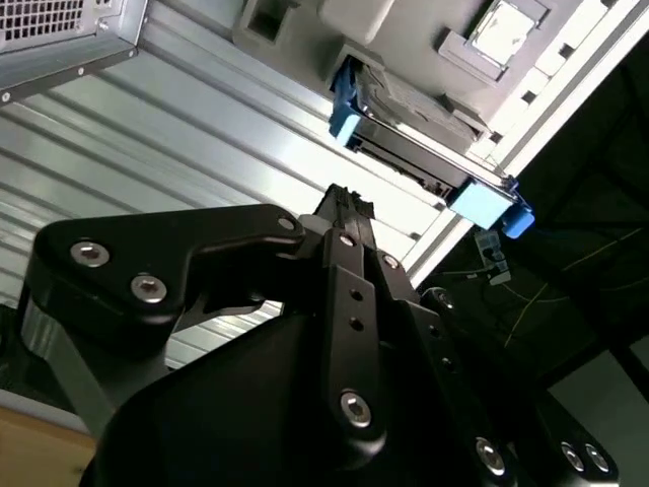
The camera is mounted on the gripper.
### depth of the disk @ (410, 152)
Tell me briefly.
From the lens, the disk @ (410, 152) is about 19.9 centimeters away.

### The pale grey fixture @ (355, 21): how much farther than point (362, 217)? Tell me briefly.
Relative to the camera, the pale grey fixture @ (355, 21) is deeper than point (362, 217) by 2.6 centimeters.

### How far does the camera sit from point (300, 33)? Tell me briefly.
The z-distance from the camera to point (300, 33) is 30.5 centimeters.

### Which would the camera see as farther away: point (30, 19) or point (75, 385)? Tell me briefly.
Looking at point (30, 19) and point (75, 385), the one further back is point (30, 19).

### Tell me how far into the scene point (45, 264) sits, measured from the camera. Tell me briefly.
The camera sees point (45, 264) at a depth of 6.6 centimeters.

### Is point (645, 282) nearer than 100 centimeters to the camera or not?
No

